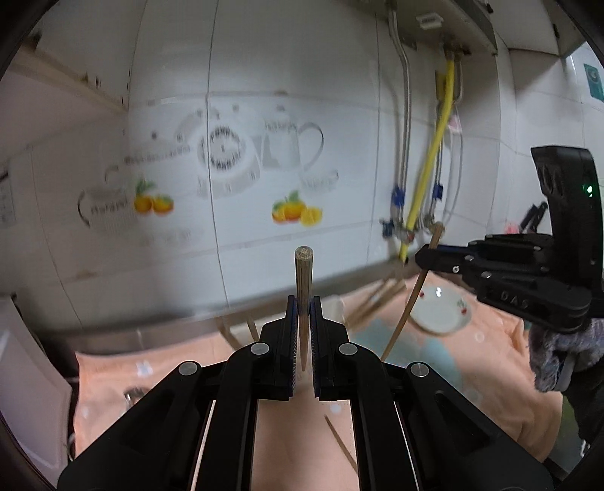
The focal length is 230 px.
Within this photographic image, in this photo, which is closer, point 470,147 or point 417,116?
point 417,116

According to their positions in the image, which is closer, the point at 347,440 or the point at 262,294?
the point at 347,440

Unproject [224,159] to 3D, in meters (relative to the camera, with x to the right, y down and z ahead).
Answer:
(-0.121, -0.127, 0.319)

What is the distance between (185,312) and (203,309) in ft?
0.118

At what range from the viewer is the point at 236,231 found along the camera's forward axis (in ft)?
1.221

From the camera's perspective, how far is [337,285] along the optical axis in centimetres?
49.4

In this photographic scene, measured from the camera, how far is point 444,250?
0.532 feet

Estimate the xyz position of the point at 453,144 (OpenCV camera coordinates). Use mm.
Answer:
(434, -289, 528)

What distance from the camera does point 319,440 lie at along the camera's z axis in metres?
0.264

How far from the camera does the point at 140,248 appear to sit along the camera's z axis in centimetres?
30.4

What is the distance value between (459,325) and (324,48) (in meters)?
0.667

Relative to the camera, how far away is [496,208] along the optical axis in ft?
1.563

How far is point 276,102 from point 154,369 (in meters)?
0.528

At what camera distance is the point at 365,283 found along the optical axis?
535 millimetres

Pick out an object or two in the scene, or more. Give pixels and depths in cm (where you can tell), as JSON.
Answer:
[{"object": "wooden chopstick", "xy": [304, 276]}, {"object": "peach cloth", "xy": [188, 350], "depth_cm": 36.3}]

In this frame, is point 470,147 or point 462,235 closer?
point 470,147

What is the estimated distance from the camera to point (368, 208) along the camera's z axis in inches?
19.02

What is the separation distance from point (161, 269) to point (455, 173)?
2.498 feet
